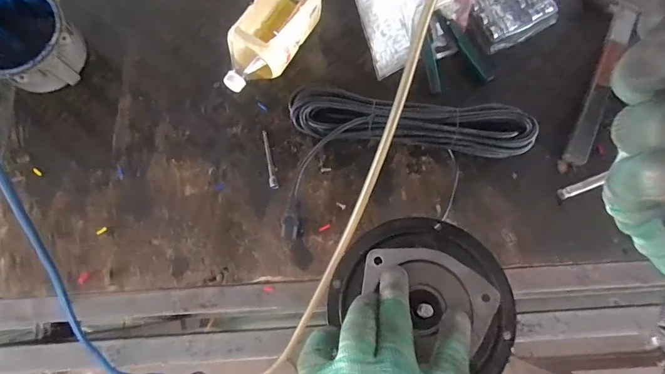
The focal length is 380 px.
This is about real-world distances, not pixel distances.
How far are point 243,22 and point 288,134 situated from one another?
0.642 ft

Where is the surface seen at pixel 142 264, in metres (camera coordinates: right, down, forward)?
(-0.282, 0.116, 0.567)

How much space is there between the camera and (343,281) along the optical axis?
31.0 centimetres

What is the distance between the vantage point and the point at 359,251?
31.6 cm

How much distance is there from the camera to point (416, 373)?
0.226 metres

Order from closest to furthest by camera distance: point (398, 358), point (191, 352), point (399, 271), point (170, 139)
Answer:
1. point (398, 358)
2. point (399, 271)
3. point (191, 352)
4. point (170, 139)

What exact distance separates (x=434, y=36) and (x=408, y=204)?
0.292m

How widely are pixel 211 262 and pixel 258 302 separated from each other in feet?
0.302

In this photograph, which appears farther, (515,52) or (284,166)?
(515,52)

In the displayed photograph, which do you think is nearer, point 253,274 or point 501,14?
point 253,274

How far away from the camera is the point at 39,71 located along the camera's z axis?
58.6 centimetres

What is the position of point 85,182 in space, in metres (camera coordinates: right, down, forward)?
(-0.390, -0.007, 0.604)

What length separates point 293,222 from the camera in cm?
56.1

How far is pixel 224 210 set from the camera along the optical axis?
1.948 ft

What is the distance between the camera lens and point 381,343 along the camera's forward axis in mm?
236

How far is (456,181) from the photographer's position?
23.52 inches

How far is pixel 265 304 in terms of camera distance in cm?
55.9

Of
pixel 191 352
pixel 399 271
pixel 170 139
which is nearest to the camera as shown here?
pixel 399 271

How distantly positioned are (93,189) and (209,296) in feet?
0.838

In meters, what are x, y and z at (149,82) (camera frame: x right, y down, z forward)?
(-0.309, -0.176, 0.647)

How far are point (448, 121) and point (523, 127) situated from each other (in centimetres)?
11.2

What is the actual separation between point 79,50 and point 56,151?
17.0 centimetres

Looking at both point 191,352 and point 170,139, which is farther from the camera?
point 170,139
